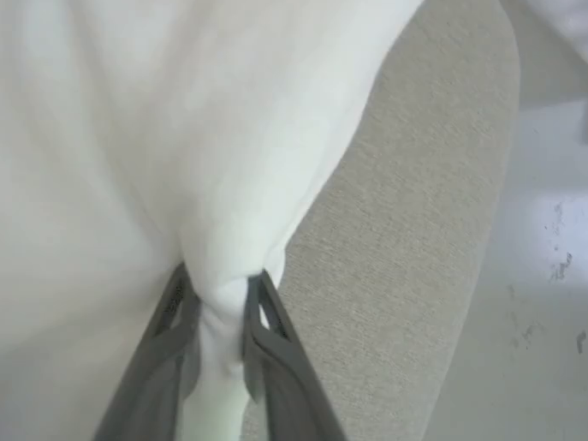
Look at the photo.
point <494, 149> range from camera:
336 mm
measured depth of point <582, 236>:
1180 mm
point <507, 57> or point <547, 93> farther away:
point <547, 93>
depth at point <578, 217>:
1166 mm
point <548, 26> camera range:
1091 mm
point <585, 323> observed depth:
1200 mm
